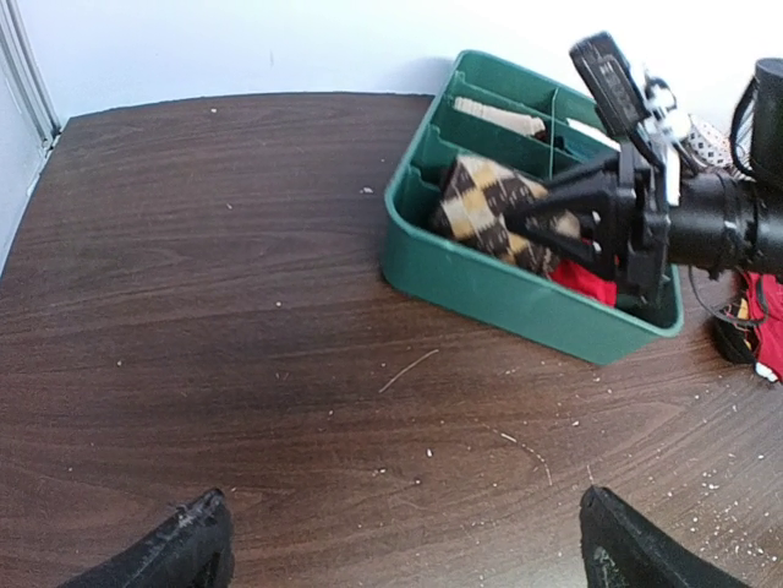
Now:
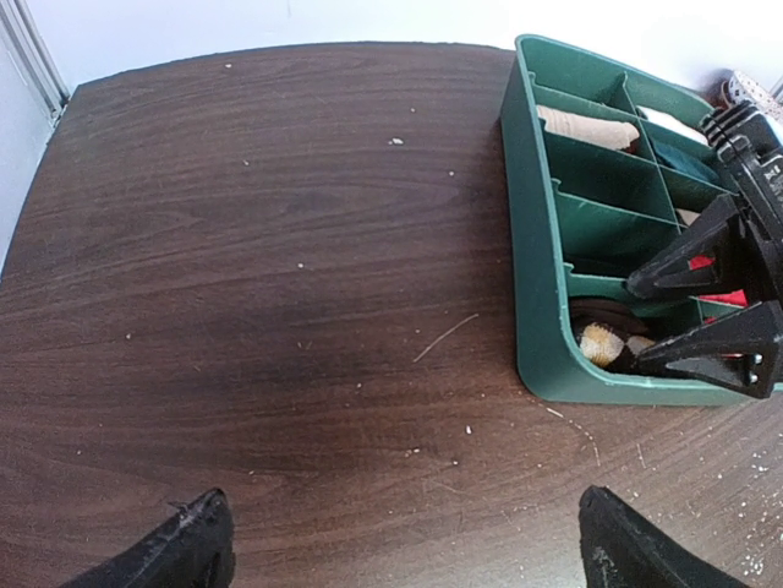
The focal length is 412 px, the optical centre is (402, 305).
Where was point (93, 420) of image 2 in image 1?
[85, 440]
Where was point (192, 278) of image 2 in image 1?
[179, 312]
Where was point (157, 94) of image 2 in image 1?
[146, 134]
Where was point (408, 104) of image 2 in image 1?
[378, 155]
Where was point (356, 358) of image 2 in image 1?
[328, 388]
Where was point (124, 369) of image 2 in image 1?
[115, 393]
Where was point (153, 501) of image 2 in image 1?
[141, 515]
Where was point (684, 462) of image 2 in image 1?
[633, 481]
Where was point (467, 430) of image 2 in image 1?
[428, 453]
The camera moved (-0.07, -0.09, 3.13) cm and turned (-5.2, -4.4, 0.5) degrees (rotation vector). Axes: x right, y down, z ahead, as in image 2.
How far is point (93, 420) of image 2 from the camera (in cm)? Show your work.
Same point in image 1: (85, 440)
Lens distortion: too large to triangulate
Depth ≈ 21.1 cm
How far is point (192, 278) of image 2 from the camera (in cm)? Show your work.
Same point in image 1: (179, 312)
Lens distortion: too large to triangulate
Depth ≈ 26.1 cm
